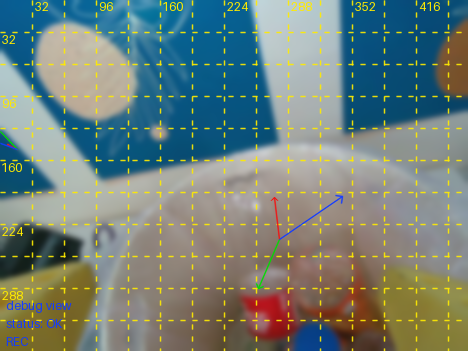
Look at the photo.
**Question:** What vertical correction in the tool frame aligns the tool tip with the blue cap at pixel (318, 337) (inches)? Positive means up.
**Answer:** -4.8

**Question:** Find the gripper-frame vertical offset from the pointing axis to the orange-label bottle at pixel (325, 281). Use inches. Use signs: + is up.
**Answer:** -5.1

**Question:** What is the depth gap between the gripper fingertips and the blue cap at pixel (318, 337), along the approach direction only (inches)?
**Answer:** 2.4

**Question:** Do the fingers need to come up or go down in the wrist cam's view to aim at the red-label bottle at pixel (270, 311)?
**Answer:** down

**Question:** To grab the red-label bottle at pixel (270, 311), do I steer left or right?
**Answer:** right

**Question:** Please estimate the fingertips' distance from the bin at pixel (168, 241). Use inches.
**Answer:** 8.0

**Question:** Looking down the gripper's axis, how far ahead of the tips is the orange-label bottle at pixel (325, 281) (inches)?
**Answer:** 4.7

